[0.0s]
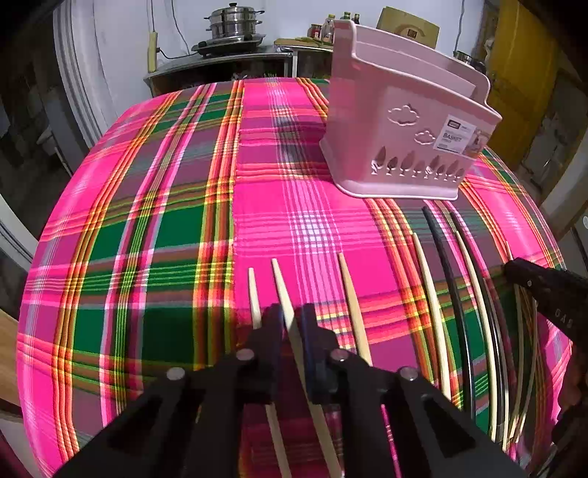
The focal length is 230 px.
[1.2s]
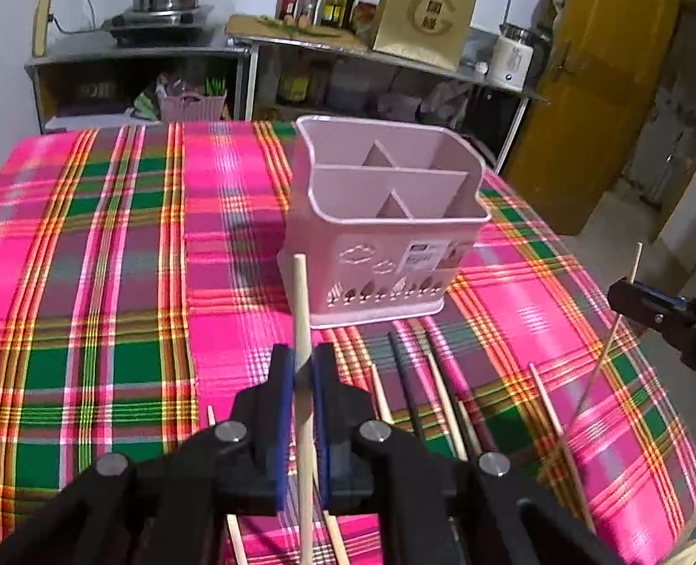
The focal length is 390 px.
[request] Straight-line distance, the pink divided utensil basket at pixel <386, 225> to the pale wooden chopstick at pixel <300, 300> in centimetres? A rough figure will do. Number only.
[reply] 13
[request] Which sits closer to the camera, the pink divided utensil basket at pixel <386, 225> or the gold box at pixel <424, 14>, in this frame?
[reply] pink divided utensil basket
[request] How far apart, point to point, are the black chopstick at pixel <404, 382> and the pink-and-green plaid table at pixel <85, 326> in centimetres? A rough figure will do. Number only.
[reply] 26
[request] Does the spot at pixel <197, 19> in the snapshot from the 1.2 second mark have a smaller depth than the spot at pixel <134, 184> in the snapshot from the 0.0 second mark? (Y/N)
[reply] N
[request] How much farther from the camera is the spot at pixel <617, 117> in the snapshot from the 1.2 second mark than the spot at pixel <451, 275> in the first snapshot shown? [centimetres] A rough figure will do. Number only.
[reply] 134
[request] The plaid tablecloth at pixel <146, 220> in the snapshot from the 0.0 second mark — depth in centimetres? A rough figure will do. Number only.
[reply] 16
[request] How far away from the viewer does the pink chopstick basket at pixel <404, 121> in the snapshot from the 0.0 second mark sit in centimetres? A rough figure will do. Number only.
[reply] 12
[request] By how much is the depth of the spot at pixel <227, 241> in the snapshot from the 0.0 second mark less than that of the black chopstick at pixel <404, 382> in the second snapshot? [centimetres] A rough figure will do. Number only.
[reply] 15
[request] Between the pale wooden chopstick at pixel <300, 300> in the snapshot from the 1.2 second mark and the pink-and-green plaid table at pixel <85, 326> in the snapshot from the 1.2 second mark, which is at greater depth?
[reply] pink-and-green plaid table
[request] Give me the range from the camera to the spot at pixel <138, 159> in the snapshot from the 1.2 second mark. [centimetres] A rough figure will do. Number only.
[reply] 42
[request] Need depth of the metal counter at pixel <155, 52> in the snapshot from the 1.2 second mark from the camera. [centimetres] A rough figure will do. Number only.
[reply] 86
